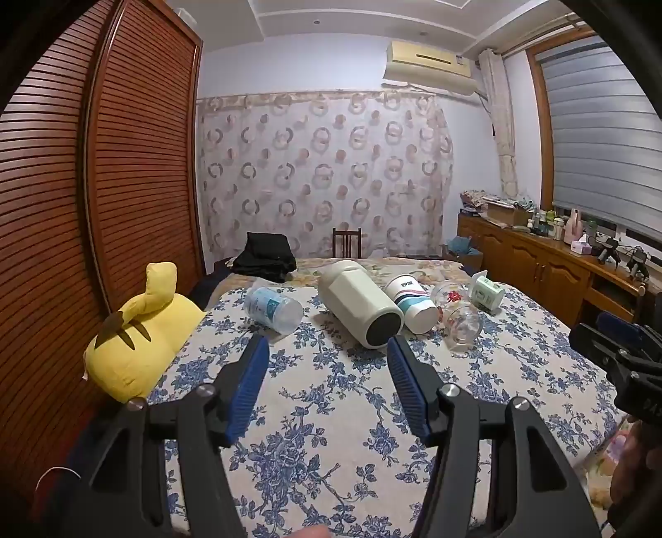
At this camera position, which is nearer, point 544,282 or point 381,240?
point 544,282

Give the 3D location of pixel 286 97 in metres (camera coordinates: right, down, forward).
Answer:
(-0.367, -1.490, 1.741)

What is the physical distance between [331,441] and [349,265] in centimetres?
25.9

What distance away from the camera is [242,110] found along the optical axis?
175.0 centimetres

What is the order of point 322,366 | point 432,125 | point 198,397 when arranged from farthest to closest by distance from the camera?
point 432,125 > point 322,366 > point 198,397

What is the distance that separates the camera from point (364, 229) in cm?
216.3

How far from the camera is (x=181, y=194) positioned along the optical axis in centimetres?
102.0

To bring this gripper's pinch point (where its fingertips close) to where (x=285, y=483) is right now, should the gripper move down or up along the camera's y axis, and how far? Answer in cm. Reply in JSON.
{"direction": "down", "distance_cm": 13.3}

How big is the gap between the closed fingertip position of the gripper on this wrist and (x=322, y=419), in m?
0.140

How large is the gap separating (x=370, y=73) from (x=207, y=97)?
1.463 meters

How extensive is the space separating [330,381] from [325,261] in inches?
51.00

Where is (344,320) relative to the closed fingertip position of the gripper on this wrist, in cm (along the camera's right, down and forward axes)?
(2.0, 2.7, 21.1)

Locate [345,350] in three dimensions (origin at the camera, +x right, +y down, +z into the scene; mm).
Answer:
(21, 100, 328)

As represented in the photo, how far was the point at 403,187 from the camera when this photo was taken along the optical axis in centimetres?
203.6

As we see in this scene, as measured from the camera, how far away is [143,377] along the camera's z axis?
0.416 metres

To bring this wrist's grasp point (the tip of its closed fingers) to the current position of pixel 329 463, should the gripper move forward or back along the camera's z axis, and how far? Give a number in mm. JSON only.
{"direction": "forward", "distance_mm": 42}

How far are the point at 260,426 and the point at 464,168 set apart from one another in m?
2.494

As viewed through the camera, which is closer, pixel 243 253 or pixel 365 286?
pixel 365 286

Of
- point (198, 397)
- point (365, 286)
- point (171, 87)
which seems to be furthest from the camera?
point (171, 87)

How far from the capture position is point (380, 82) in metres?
1.718

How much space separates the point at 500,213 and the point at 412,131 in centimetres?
101.1

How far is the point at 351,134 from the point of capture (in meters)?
1.881

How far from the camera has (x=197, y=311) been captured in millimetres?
653

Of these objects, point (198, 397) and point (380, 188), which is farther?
point (380, 188)

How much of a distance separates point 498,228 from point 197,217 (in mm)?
1980

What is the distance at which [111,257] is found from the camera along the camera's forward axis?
569 millimetres

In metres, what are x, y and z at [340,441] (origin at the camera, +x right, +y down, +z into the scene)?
(0.010, 0.151, 0.195)
